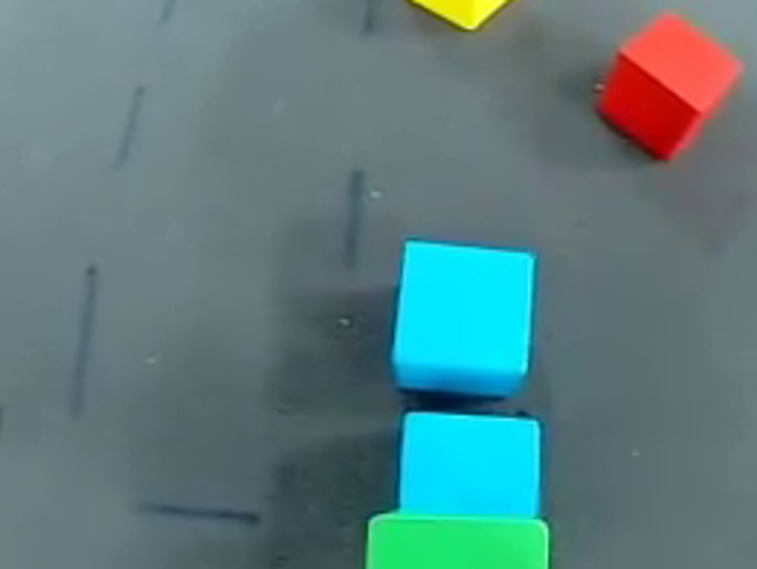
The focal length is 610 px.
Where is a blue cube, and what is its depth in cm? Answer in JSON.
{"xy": [465, 294], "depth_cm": 14.0}
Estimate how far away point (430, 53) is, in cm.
19.1
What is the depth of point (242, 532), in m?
0.155
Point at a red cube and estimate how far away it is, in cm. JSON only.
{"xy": [671, 74], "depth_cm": 15.7}
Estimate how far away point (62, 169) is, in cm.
17.7
